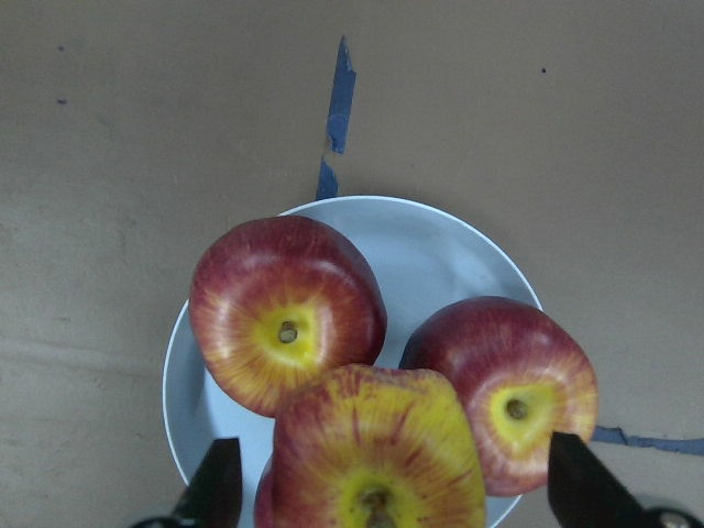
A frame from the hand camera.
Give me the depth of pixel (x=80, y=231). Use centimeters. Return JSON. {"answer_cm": 24.3}
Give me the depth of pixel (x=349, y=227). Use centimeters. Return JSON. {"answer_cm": 23.7}
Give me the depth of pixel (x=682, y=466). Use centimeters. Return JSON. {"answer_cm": 27.0}
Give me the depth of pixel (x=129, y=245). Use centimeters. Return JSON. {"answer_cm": 24.5}
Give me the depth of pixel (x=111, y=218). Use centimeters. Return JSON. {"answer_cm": 24.3}
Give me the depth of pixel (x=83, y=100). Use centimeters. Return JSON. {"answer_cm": 23.8}
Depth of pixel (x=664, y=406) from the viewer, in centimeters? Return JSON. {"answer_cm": 26.7}
